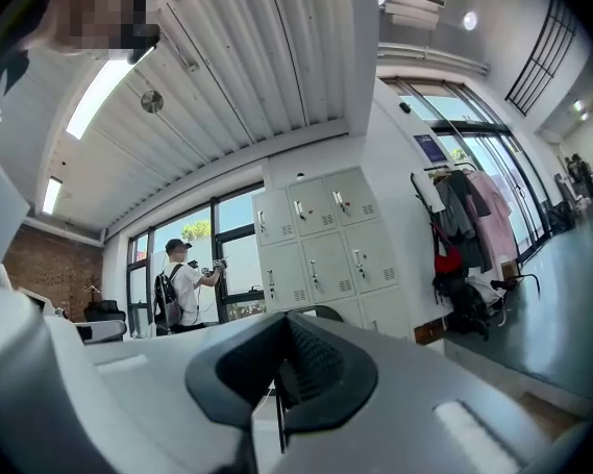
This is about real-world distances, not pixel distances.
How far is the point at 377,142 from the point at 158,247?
3900mm

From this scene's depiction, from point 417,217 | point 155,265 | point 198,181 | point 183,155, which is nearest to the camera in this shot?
point 417,217

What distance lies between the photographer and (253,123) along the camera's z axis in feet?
5.208

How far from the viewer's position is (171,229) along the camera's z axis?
238.0 centimetres

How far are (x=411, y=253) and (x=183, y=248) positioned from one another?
2.177 metres

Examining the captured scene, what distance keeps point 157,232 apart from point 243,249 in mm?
2107

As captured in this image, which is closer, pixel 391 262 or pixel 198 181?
pixel 391 262

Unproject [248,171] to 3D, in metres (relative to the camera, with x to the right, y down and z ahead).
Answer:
(-0.624, -0.866, 1.924)

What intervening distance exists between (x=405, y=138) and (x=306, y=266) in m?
2.081

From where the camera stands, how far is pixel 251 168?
6.209ft

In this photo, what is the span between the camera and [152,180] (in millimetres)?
1838

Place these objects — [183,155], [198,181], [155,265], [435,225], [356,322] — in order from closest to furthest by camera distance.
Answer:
[356,322], [435,225], [183,155], [198,181], [155,265]

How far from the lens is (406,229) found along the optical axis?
4.428 ft

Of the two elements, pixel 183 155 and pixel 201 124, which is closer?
pixel 201 124

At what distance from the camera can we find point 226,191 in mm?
2185

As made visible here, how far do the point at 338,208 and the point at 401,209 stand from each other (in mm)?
839

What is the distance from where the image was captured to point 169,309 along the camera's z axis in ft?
3.344

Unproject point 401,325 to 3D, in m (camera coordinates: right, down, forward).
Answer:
(0.652, 0.542, 0.798)

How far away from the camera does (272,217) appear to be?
3.714ft

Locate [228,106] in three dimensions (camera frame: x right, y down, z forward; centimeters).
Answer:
(-70.0, -138.5, 129.8)

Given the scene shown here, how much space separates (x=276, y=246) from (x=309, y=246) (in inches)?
8.70

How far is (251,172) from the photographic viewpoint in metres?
1.956

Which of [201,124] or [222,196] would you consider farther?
[222,196]
